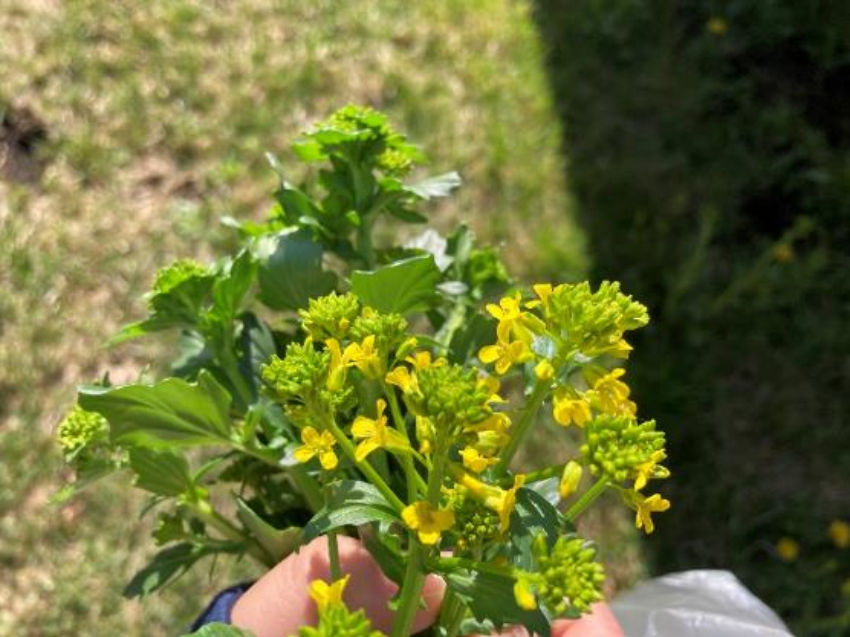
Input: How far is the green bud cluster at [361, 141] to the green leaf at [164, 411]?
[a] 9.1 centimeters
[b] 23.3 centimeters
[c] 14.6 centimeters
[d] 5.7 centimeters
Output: [a]
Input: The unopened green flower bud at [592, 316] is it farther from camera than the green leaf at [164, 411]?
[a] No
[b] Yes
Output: [a]
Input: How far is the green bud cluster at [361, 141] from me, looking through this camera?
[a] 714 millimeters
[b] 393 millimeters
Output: [b]
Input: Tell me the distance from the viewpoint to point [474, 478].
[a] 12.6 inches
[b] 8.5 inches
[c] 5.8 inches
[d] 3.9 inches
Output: [a]
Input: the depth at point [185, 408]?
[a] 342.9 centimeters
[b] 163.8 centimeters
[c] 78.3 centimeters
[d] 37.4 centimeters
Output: [d]
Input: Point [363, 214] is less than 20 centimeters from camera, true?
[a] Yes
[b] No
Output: [b]
